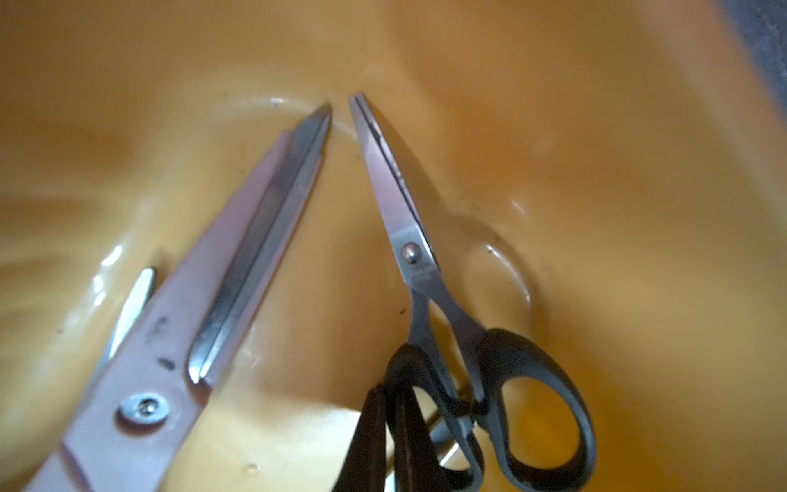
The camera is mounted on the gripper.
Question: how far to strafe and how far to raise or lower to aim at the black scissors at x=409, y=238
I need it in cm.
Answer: To center the black scissors at x=409, y=238 on the tool axis, the gripper moves 0.6 cm right and 5.1 cm up.

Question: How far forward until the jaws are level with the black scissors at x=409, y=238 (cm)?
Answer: The approach-axis offset between the TCP and the black scissors at x=409, y=238 is 1.4 cm.

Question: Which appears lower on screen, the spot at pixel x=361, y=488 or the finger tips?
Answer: In the image, the spot at pixel x=361, y=488 appears lower than the finger tips.

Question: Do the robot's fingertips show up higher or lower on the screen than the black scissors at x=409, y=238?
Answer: In the picture, the robot's fingertips appear lower than the black scissors at x=409, y=238.

